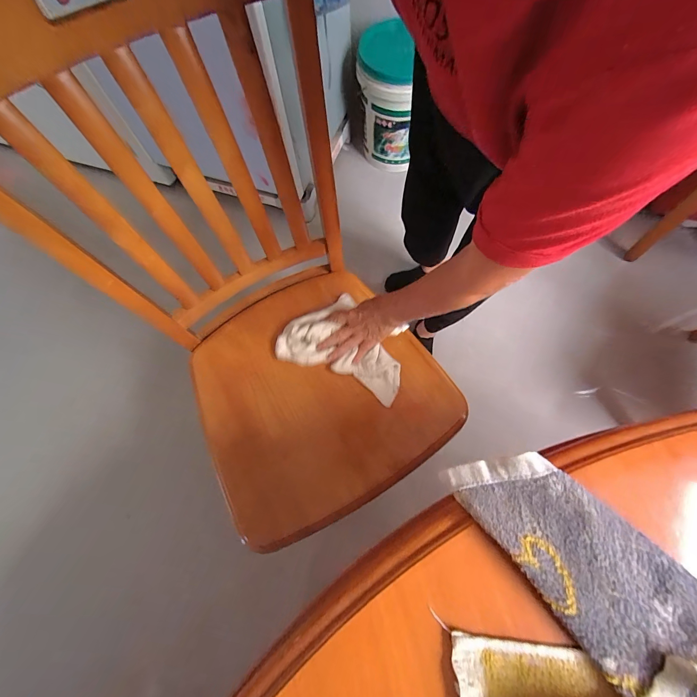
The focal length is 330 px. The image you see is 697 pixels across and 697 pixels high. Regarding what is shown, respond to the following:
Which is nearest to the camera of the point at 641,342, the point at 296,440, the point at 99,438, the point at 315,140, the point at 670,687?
the point at 670,687

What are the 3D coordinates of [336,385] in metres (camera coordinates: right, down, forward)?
(-0.022, 0.067, 0.590)

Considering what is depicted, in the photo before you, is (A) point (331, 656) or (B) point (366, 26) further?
(B) point (366, 26)

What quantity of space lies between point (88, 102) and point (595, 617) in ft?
1.931

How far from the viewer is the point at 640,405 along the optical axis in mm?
1125

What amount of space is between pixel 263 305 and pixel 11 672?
1.591 metres

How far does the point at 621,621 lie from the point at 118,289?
60.6cm

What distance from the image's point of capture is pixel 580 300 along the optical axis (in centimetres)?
114.7

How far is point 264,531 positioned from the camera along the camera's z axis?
507mm

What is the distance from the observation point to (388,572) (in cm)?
22.3

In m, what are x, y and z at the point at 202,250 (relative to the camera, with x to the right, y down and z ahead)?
(-0.227, -0.153, 0.511)

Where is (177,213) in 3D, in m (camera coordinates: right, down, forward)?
(-0.234, -0.185, 0.449)

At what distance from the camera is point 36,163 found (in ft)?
1.079

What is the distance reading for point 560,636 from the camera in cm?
20.0

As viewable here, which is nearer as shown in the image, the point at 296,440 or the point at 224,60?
the point at 224,60

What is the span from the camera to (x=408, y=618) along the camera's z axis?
0.209 meters

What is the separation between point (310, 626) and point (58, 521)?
141.4 cm

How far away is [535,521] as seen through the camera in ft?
0.695

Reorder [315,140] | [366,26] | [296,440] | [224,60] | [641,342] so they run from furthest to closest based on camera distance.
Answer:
[641,342] → [366,26] → [296,440] → [315,140] → [224,60]

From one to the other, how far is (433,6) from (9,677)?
2011 mm

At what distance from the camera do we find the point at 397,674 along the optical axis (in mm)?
199

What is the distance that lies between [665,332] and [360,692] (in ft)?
5.202

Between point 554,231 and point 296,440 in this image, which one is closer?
point 554,231
